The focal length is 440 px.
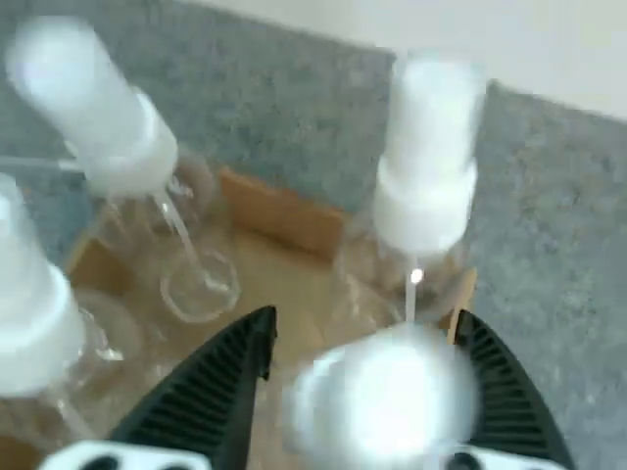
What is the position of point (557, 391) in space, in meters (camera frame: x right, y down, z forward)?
(0.107, 0.072, 0.204)

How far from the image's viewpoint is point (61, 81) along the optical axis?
82 mm

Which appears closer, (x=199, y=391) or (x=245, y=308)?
(x=199, y=391)

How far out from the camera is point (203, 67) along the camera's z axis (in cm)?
27.6

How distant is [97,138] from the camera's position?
0.095 meters

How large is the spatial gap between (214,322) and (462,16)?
217mm

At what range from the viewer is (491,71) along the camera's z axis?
278 millimetres

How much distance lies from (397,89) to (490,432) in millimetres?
68

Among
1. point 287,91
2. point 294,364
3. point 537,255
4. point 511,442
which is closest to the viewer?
point 511,442

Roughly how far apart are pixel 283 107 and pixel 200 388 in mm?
205

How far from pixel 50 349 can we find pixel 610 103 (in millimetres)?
312

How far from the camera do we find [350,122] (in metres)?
0.262

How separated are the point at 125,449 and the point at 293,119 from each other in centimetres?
21.6

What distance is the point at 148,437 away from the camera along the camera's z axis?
7.9 centimetres

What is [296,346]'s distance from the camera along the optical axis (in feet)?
0.674

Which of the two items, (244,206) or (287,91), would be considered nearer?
(244,206)

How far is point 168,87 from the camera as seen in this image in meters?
0.267

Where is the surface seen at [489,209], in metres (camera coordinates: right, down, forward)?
(0.091, -0.015, 0.244)

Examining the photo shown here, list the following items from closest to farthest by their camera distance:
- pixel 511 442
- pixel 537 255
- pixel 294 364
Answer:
pixel 511 442
pixel 294 364
pixel 537 255

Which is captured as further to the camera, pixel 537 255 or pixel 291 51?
pixel 291 51

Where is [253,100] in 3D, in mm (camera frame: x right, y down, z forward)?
(-43, -82, 267)

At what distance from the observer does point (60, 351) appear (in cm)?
9.1
